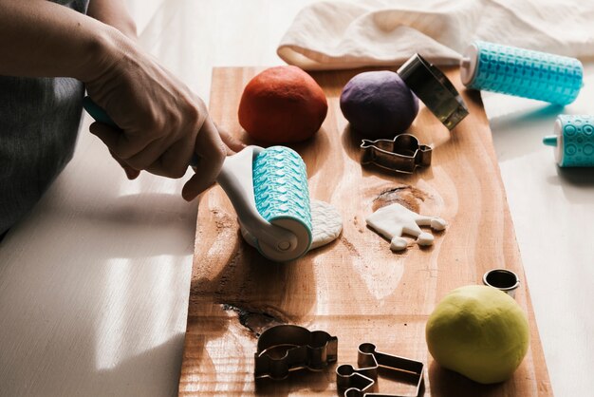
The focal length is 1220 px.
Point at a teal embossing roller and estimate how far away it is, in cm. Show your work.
Location: (261, 196)
Edges: (86, 97), (312, 236)
Size in pixels = sqrt((312 - 86)^2 + (236 - 97)^2) = 265 px
Actual size ≈ 17.6 cm
Distance = focal length * actual size / size in pixels = 1220 * 17.6 / 265 = 81.0 cm
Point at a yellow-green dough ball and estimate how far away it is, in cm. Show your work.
Location: (478, 333)
Edges: (431, 314), (526, 351)
Size in pixels = sqrt((526 - 431)^2 + (351 - 314)^2) = 102 px
Actual size ≈ 6.0 cm
Distance = focal length * actual size / size in pixels = 1220 * 6.0 / 102 = 71.8 cm
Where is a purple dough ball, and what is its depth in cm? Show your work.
Location: (379, 103)
Edges: (342, 93), (416, 115)
Size in pixels = sqrt((416 - 342)^2 + (115 - 93)^2) = 77 px
Actual size ≈ 6.0 cm
Distance = focal length * actual size / size in pixels = 1220 * 6.0 / 77 = 95.1 cm
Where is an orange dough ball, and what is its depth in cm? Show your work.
Location: (282, 105)
Edges: (239, 111), (326, 101)
Size in pixels = sqrt((326 - 239)^2 + (111 - 101)^2) = 88 px
Actual size ≈ 6.8 cm
Distance = focal length * actual size / size in pixels = 1220 * 6.8 / 88 = 94.3 cm
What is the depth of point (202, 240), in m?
0.848
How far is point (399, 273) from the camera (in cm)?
81.4
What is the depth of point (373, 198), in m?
0.894
